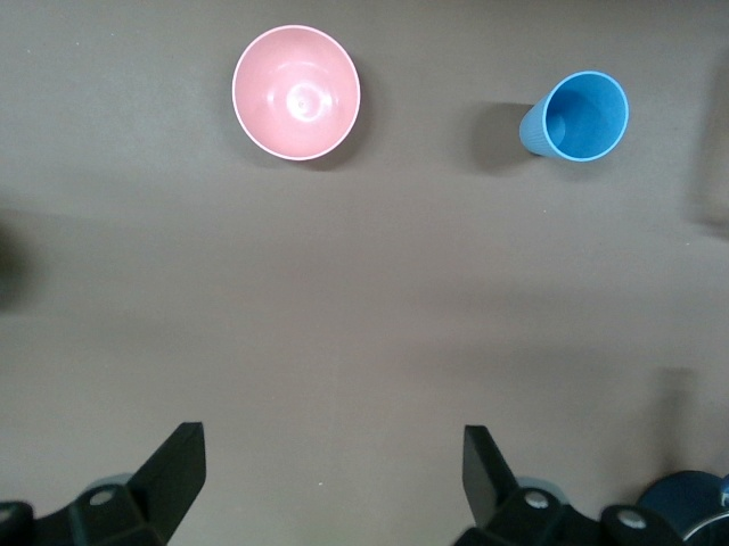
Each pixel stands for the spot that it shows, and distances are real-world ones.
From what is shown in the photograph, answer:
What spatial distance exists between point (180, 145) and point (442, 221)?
1.082 feet

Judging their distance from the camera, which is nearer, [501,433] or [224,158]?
[224,158]

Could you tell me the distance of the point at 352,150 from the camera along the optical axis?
20.77 inches

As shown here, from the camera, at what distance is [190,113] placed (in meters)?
0.518

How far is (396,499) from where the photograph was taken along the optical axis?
625 millimetres

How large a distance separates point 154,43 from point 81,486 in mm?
601

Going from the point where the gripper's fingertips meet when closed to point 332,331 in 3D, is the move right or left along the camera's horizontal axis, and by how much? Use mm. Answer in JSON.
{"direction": "left", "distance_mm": 35}

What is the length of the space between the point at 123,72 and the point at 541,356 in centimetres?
62.4

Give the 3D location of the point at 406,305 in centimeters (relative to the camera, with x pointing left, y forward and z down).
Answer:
(-4.9, 56.6, 3.9)

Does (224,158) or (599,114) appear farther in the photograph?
(224,158)

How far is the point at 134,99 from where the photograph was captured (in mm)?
515

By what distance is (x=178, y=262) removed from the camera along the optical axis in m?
0.555

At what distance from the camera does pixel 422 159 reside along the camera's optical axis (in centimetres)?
52.9

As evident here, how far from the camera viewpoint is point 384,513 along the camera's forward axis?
0.630m

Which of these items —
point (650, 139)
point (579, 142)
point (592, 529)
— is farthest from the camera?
point (650, 139)

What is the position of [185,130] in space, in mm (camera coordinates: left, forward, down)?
(217, 522, -173)

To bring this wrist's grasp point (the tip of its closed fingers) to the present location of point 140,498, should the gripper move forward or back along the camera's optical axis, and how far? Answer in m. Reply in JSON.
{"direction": "back", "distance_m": 0.052}

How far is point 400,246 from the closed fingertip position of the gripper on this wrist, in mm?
402

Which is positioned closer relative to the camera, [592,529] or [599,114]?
[592,529]

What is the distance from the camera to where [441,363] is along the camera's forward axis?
22.94 inches

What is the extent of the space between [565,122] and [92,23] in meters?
0.557

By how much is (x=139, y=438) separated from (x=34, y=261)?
27.1 centimetres

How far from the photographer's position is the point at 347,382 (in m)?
0.587

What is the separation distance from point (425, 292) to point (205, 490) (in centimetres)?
42.0

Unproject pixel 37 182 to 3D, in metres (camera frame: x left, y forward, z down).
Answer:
(0.404, 0.534, -0.113)

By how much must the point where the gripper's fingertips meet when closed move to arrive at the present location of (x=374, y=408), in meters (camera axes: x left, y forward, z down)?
(-0.020, 0.432, 0.122)

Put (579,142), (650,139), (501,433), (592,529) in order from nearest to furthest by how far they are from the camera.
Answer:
(592,529) → (579,142) → (650,139) → (501,433)
